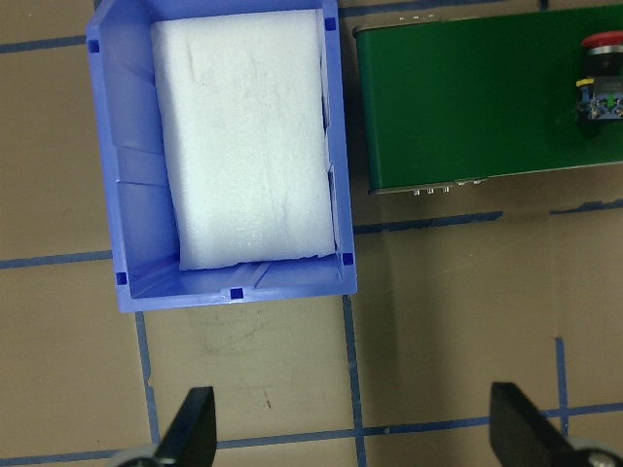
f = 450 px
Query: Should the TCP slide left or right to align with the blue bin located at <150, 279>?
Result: left
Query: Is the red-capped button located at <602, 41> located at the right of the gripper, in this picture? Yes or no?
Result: yes
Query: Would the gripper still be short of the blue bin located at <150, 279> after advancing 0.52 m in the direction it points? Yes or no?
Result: no
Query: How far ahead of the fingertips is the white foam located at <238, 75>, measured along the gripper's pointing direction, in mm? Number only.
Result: 330
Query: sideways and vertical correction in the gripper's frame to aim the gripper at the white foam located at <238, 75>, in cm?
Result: left by 9.3, up by 18.7
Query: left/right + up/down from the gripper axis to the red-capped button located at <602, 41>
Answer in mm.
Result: right by 254, up by 208
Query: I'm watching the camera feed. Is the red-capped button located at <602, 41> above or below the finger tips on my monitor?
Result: above
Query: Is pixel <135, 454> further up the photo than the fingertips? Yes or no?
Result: no
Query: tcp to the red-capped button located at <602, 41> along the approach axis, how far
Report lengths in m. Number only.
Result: 0.286
